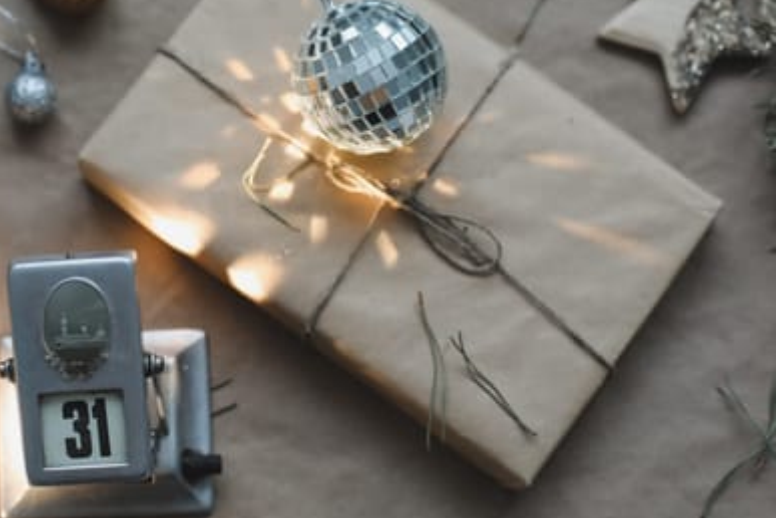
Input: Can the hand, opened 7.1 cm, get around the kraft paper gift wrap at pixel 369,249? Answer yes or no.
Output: no
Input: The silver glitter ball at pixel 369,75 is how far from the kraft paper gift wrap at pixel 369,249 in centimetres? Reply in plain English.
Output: Estimated: 7.8 cm.
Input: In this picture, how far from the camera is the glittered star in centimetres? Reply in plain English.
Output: That's 71.4 cm.
